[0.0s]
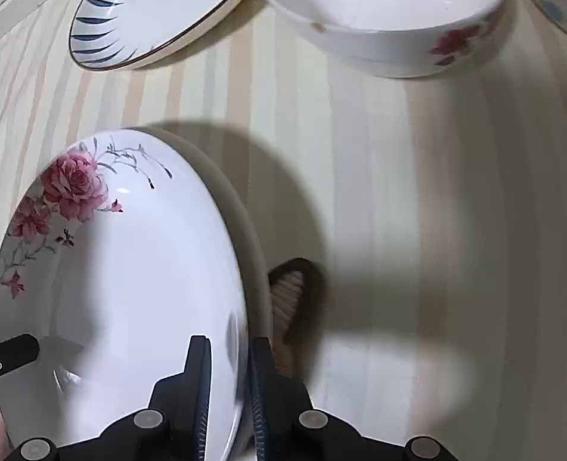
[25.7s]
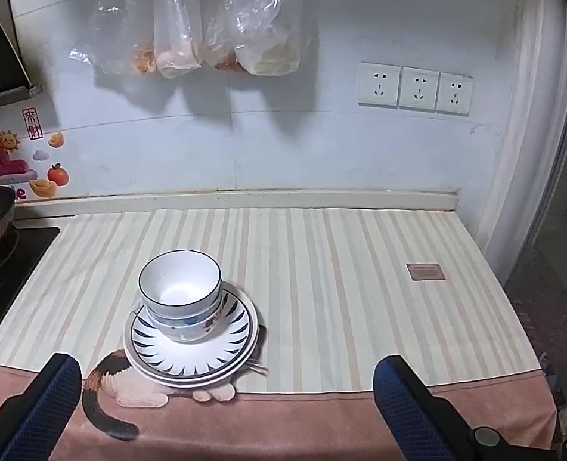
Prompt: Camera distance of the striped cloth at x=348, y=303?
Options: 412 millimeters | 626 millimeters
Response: 626 millimeters

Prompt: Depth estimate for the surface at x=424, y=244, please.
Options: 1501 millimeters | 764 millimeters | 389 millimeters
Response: 764 millimeters

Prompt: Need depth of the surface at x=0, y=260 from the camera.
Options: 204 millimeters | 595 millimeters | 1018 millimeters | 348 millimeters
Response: 595 millimeters

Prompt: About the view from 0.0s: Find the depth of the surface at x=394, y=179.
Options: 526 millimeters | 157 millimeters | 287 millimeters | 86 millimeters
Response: 157 millimeters

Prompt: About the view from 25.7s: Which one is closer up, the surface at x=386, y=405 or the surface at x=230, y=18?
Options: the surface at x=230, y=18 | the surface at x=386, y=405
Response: the surface at x=386, y=405

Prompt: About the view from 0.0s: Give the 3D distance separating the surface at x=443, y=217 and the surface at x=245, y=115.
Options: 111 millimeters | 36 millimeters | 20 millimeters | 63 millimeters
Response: 111 millimeters

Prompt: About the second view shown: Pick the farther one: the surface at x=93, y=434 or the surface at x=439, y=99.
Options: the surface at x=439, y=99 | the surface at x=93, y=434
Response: the surface at x=439, y=99

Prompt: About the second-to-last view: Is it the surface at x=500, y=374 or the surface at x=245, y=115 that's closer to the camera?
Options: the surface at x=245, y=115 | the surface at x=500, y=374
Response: the surface at x=500, y=374

